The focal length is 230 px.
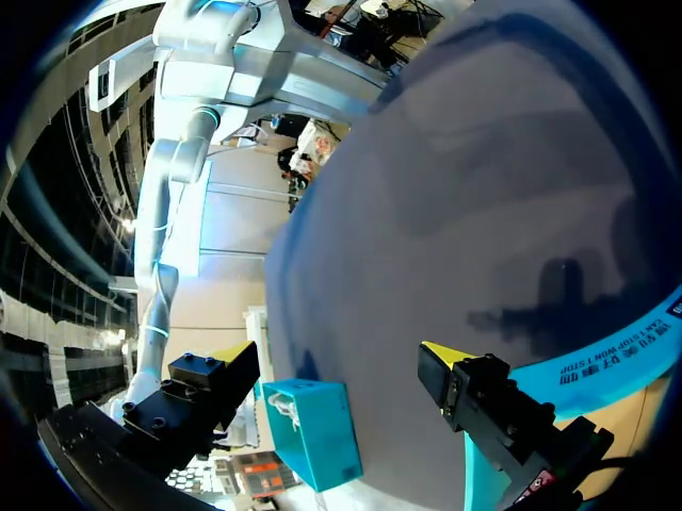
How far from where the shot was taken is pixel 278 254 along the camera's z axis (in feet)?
3.31

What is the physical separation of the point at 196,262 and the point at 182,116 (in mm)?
1449

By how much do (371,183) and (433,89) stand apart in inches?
10.10

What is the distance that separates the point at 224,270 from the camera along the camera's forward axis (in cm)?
217.1

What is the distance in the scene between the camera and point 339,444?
0.42 metres

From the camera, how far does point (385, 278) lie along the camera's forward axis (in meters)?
0.43

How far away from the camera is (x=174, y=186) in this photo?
4.866ft

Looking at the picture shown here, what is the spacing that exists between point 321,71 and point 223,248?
2.07 meters

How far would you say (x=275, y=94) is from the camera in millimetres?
649

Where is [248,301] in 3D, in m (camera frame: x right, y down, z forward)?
(-0.962, 0.438, 2.251)

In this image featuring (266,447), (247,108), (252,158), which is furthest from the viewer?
(252,158)

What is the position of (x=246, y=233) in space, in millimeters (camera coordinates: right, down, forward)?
(-1048, -310, 2405)

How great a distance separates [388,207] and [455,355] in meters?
0.39

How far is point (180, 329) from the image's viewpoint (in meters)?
1.78

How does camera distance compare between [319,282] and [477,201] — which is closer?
[477,201]

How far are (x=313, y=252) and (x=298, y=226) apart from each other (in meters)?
0.17

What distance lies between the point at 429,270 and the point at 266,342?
72.55 inches

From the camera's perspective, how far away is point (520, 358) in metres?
0.20

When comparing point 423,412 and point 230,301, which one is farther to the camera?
point 230,301

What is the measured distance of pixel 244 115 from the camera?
0.63 m

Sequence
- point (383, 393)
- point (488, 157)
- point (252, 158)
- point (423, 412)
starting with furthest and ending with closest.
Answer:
point (252, 158)
point (383, 393)
point (423, 412)
point (488, 157)

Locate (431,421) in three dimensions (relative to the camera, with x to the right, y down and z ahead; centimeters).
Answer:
(15.9, 27.6, 29.2)

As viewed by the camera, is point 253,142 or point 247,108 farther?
point 253,142
